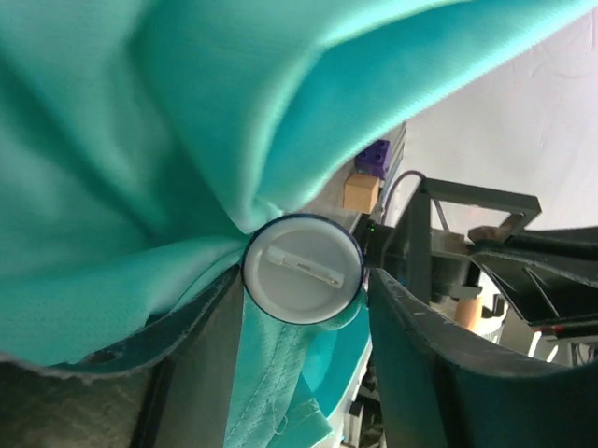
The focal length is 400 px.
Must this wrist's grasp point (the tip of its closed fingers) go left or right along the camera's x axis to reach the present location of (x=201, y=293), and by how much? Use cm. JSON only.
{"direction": "left", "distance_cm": 3.0}

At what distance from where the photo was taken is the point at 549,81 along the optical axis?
598 mm

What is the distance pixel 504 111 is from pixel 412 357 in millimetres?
681

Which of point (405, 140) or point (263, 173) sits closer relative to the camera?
point (263, 173)

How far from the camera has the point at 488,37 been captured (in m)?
0.10

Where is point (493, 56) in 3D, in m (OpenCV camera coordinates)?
(0.052, -0.045, 0.107)

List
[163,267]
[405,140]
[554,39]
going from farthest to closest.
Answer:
[405,140], [554,39], [163,267]

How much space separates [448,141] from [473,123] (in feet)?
0.17

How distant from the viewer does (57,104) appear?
0.09 metres

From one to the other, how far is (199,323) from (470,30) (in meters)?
0.10

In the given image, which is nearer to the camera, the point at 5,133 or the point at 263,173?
the point at 5,133

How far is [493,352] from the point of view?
73mm

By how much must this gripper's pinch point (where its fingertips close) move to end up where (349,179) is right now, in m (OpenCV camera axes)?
(0.051, -0.065, 0.272)

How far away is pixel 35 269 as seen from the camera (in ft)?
0.35

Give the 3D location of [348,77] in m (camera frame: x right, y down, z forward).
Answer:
(0.013, -0.039, 0.107)

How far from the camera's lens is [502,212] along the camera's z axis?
24.0cm

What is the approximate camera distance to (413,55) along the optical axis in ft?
0.34

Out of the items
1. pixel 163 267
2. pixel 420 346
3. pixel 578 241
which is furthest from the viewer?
pixel 578 241

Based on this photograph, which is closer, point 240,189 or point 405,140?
point 240,189

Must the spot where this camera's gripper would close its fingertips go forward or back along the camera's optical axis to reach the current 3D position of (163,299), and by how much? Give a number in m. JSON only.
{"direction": "back", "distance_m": 0.031}

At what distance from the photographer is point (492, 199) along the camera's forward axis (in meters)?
0.23

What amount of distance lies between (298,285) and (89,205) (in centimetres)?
6.8

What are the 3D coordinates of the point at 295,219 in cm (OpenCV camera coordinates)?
(-0.1, -0.1, 13.6)

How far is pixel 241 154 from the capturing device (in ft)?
0.34

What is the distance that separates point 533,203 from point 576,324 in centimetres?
11.0

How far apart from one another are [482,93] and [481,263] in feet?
1.58

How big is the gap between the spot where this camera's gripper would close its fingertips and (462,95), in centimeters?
62.1
